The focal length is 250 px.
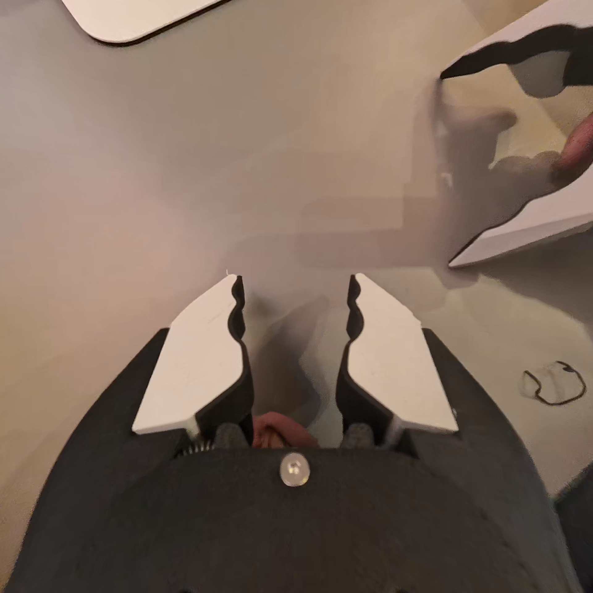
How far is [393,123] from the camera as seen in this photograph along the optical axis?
18.5 centimetres

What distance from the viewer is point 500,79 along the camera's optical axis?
0.650 ft

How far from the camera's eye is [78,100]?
17.3 cm

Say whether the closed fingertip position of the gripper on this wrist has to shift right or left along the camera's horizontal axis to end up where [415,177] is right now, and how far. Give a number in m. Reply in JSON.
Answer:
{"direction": "right", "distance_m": 0.086}

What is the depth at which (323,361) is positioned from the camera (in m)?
0.15

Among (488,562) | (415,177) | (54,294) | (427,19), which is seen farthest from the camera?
(427,19)

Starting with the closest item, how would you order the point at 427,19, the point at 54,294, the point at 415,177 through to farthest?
the point at 54,294, the point at 415,177, the point at 427,19

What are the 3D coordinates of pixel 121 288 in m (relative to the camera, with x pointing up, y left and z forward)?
(0.005, 0.108, 0.153)

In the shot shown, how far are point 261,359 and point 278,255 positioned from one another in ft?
0.22

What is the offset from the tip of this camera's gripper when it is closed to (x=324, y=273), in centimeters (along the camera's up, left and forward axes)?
(0.5, -1.8, 2.1)

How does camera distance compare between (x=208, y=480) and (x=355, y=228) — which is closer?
(x=208, y=480)

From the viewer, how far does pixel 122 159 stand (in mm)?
168

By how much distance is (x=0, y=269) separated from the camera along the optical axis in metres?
0.15

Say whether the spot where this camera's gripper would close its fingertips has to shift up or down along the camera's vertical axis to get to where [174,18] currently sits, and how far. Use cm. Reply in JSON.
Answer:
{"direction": "up", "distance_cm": 19.6}

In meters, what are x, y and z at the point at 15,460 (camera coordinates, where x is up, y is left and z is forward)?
(-0.088, 0.152, 0.134)

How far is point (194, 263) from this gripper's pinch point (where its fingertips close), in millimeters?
68

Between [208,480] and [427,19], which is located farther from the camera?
[427,19]

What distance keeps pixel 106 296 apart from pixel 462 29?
0.34 metres

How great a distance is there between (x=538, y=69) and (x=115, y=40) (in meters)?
0.29

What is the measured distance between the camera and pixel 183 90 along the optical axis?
0.18m

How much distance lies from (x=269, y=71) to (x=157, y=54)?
83 mm

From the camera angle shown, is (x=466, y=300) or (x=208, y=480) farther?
(x=466, y=300)

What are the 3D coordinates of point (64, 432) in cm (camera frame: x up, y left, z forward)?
(-7.5, 12.9, 13.8)

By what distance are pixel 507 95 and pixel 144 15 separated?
0.929ft

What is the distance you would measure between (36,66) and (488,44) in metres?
0.31

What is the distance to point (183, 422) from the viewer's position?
0.06 meters

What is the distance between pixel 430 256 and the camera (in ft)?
0.56
